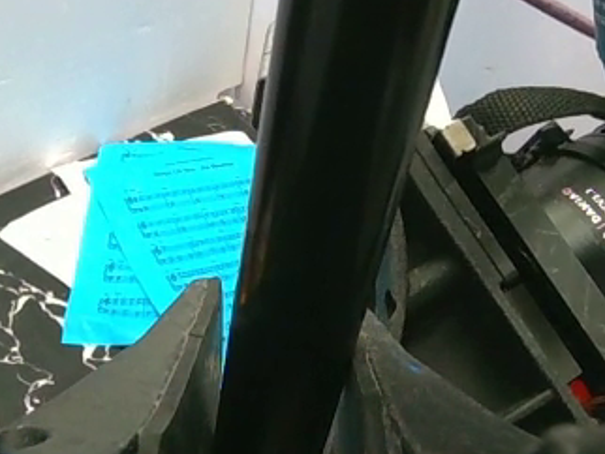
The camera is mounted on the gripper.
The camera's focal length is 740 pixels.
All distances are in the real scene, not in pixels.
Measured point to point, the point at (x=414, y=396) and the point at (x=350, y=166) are 2.9 centimetres apart.
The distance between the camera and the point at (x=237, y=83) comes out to 91.3 centimetres.
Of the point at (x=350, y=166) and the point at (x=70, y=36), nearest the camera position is the point at (x=350, y=166).
